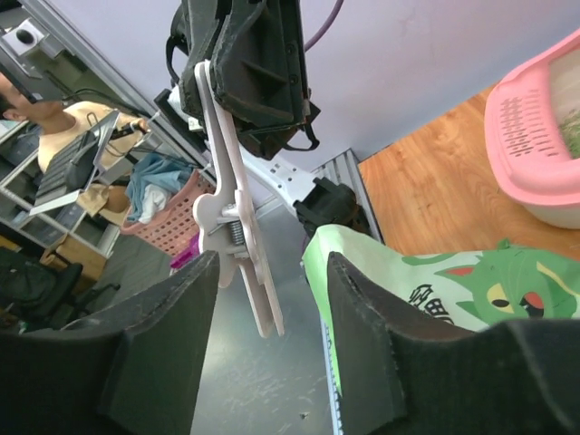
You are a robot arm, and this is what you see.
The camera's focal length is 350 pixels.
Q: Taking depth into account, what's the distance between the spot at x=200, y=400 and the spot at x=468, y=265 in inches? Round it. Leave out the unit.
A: 20
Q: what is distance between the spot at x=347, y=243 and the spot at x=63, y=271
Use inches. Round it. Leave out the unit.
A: 139
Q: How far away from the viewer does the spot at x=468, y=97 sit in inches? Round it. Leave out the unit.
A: 29
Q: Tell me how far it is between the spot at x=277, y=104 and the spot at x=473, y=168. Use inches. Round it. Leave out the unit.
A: 18
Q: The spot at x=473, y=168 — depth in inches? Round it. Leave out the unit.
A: 22
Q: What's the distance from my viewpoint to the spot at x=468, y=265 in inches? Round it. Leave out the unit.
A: 13
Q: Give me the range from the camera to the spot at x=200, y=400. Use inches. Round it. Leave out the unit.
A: 24
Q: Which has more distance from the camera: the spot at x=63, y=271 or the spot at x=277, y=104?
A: spot at x=63, y=271
